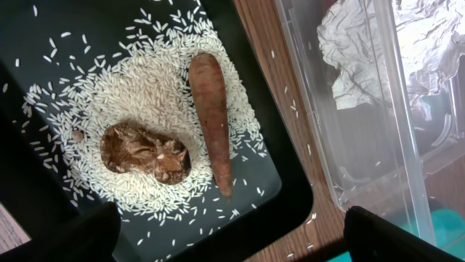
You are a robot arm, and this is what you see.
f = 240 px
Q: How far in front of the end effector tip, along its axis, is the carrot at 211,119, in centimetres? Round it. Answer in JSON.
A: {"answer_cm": 10}
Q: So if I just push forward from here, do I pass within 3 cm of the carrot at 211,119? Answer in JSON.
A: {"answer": true}
